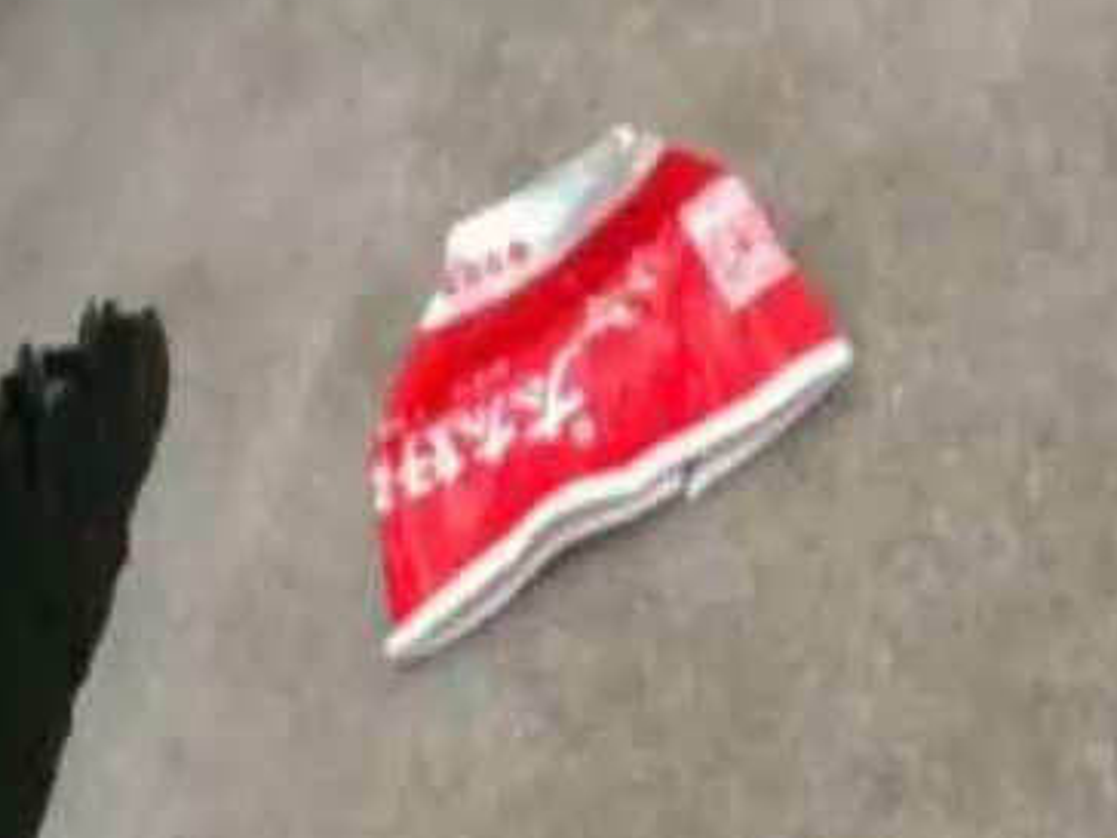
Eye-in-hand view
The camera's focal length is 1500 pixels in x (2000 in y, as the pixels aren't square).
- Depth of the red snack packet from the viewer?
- About 51.3 cm from the camera.
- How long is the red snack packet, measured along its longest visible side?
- I'd put the red snack packet at 15.2 cm.
